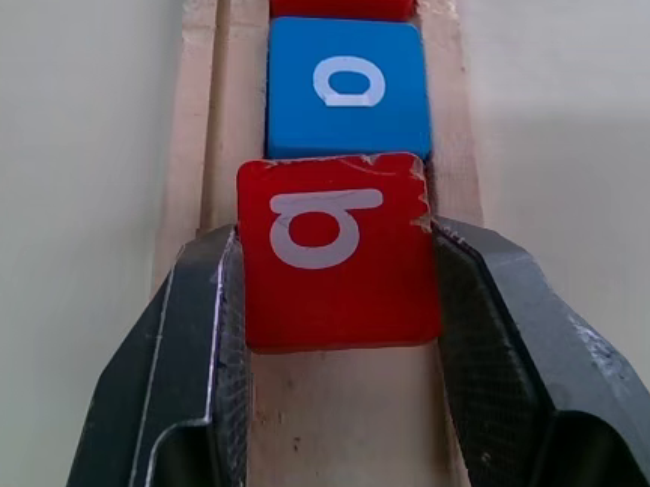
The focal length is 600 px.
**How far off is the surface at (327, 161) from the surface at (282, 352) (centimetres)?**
3 cm.

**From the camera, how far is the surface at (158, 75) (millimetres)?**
118 mm.

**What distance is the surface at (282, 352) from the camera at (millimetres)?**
97 mm.

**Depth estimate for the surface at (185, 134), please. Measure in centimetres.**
11 cm.

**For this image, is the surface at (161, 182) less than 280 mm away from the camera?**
Yes.

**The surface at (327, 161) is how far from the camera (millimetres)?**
100 mm.

